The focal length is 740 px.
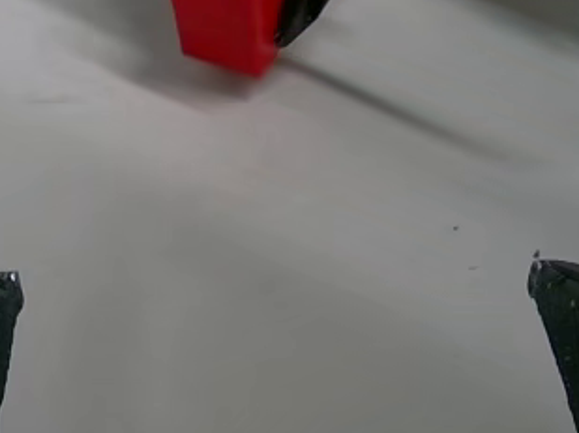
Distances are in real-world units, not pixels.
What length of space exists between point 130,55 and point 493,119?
0.425 feet

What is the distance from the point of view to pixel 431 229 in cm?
22.3

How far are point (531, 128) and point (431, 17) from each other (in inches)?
2.66

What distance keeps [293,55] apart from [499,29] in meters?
0.087

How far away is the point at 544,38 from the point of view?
30.4 cm

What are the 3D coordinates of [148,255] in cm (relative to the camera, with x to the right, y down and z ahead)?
(-3.9, 1.1, 20.3)

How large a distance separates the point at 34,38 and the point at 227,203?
0.108 meters

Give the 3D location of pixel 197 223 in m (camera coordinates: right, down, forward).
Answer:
(-0.027, 0.002, 0.214)

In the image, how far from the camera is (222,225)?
0.215m

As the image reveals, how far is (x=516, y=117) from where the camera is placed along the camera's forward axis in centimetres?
26.6

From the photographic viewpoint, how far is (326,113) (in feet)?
0.834

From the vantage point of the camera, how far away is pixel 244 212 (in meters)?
0.219

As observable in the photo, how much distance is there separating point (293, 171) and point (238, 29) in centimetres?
4.8

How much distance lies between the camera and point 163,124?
24.3 cm

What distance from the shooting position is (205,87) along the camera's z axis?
0.257 meters

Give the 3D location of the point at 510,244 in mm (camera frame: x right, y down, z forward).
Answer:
(64, 9, 224)

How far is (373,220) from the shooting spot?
0.732ft

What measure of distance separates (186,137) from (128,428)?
0.106m
